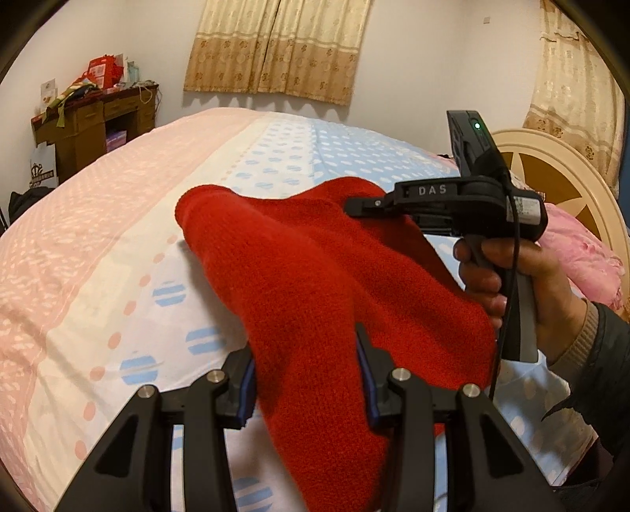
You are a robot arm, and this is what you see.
Estimate how far from the lens the red knit near (299,276) is.
11.2 cm

Next, the distance between pixel (312,330) and the red knit near (299,276).
2.8 cm

From this vantage point, how far off is the bed near (118,221)?
22.5 cm

Please tell me whether pixel (303,149) or pixel (312,330) is farther from the camera.
pixel (303,149)

Which is farther from the spot the photo was taken from, pixel (395,105) or pixel (176,174)?
pixel (395,105)

